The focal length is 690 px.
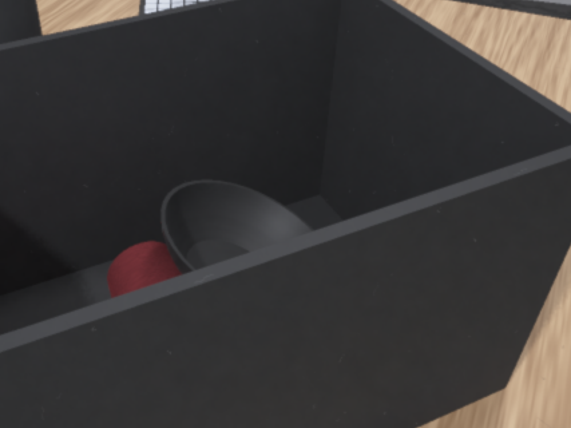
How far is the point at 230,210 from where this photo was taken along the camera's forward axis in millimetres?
545

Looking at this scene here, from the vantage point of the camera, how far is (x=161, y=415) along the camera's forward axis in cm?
33.6

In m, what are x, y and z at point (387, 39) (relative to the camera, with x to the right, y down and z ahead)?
(0.073, -0.128, 0.521)

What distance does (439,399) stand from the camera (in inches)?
19.09

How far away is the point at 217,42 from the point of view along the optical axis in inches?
20.56

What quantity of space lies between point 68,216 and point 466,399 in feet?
1.097

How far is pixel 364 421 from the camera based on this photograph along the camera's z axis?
451mm

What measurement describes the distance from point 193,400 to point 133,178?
26.2cm

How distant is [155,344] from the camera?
0.300m

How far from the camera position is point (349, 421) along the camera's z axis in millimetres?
441

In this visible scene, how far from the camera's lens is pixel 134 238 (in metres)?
0.599

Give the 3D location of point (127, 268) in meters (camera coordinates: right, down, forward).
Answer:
(-0.117, 0.040, 0.501)

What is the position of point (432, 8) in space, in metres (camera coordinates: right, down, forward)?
(0.208, -0.294, 1.027)

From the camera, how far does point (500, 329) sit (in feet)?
1.516

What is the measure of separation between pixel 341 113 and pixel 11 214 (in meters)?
0.289
